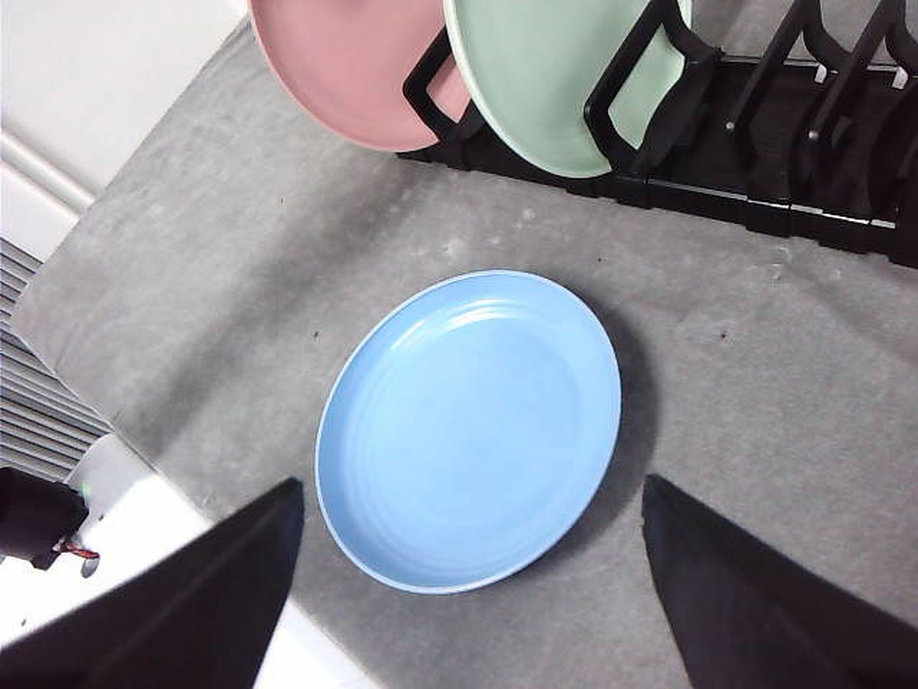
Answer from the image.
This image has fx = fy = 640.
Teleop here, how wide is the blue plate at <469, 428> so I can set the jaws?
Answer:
19.5 cm
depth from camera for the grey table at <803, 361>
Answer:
33.0 cm
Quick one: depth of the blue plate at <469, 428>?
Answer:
39.3 cm
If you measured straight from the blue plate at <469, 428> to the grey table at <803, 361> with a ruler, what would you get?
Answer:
18.6 cm
